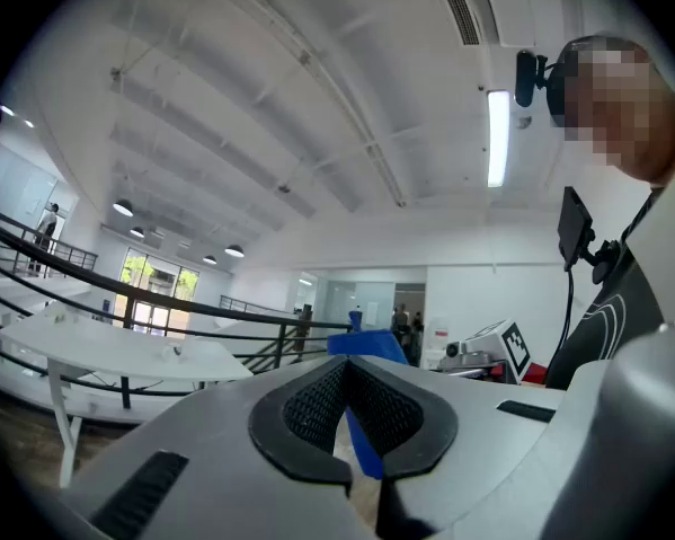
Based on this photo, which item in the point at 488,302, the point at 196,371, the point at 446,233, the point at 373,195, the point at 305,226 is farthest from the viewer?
the point at 305,226

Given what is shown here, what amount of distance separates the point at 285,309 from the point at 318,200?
10.851ft

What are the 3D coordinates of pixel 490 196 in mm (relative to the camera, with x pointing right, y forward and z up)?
(2815, 2359, 1384)

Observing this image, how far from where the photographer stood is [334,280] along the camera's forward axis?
6384 millimetres

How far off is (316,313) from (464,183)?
577.3cm

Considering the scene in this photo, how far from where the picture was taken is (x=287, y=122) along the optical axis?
7.346 ft

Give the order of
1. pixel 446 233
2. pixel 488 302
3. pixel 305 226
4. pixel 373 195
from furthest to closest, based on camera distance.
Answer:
pixel 305 226 > pixel 373 195 > pixel 446 233 > pixel 488 302

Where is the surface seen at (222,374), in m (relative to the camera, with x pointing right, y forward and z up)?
(-0.608, 0.717, -0.545)

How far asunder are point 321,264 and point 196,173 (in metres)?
4.224

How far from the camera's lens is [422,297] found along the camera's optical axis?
4733 mm

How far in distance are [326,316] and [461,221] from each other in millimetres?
5200

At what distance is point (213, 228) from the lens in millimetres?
5688

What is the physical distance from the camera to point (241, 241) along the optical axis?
669.2 cm

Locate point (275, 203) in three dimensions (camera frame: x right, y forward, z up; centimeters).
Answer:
(-179.3, 463.2, 192.4)

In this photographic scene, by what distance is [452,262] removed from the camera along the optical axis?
2565mm

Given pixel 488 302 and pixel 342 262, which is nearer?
pixel 488 302

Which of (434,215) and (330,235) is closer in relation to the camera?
(434,215)

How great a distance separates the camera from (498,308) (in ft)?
6.380

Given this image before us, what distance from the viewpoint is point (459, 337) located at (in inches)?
83.00

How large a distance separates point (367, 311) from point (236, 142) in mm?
5632

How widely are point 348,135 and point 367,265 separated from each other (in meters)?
2.420

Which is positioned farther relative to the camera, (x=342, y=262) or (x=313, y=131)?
(x=342, y=262)

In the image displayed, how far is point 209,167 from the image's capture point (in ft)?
10.963
